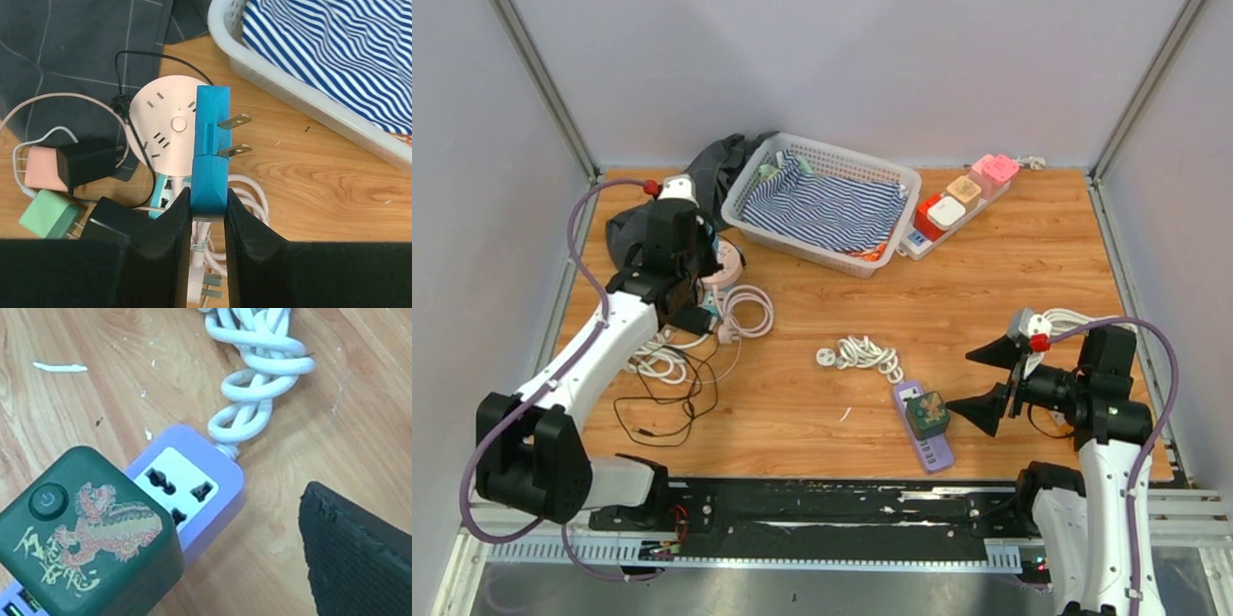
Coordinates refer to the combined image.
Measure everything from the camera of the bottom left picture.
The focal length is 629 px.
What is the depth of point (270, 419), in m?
0.343
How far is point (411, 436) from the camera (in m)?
0.328
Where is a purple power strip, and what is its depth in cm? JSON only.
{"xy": [200, 484], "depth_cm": 29.9}
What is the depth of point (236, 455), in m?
0.325
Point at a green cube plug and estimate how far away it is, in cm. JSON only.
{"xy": [83, 542], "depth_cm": 23.0}
